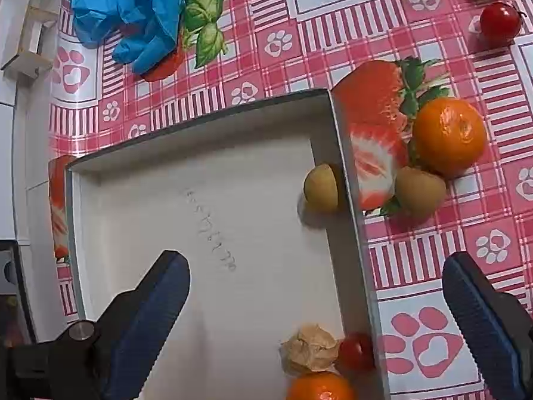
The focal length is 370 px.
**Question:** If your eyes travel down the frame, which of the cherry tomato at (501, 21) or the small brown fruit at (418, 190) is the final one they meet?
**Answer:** the small brown fruit

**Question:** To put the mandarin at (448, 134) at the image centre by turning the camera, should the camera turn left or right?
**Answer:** right

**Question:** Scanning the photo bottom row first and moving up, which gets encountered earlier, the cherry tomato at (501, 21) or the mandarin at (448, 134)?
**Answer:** the mandarin

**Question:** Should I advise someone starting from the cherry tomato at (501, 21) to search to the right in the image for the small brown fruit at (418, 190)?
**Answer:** no

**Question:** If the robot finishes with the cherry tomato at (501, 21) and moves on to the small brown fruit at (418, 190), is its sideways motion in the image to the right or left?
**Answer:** left

